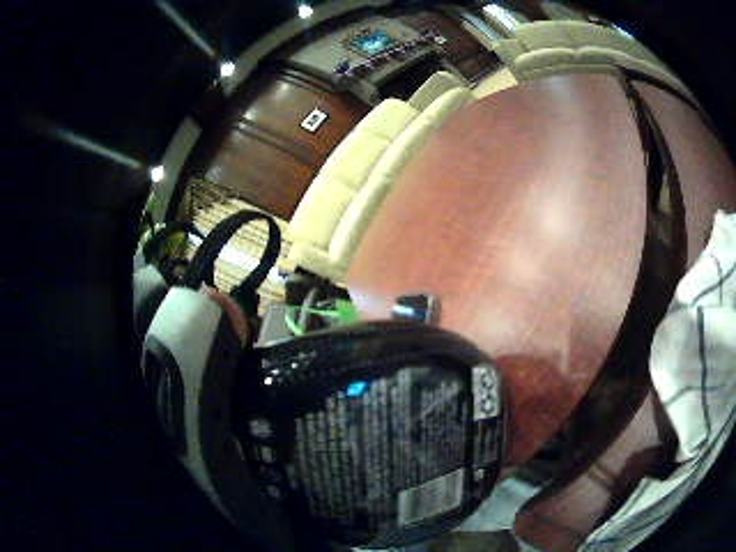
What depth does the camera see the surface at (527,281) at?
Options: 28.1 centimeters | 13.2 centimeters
13.2 centimeters
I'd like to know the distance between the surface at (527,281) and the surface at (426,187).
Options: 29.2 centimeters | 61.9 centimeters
29.2 centimeters
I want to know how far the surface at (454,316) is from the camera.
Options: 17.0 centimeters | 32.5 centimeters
17.0 centimeters
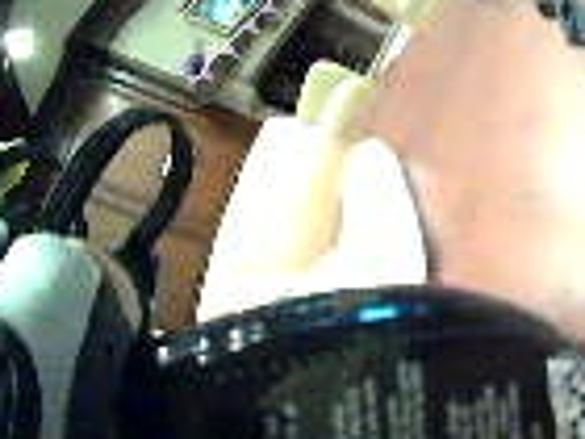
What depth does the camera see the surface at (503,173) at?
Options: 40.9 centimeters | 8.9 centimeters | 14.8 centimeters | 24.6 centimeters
14.8 centimeters
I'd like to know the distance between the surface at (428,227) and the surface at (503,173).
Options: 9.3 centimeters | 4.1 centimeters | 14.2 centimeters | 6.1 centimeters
6.1 centimeters
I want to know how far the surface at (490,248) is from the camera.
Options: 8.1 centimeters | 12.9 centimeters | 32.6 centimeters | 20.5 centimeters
12.9 centimeters
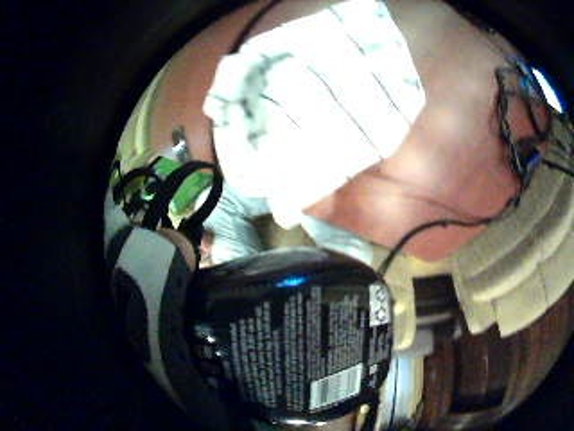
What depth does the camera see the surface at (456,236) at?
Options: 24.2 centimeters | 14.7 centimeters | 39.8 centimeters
24.2 centimeters
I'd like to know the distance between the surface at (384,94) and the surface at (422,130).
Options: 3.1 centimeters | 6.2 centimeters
6.2 centimeters
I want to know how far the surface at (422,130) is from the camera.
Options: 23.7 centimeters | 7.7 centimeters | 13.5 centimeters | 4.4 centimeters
13.5 centimeters
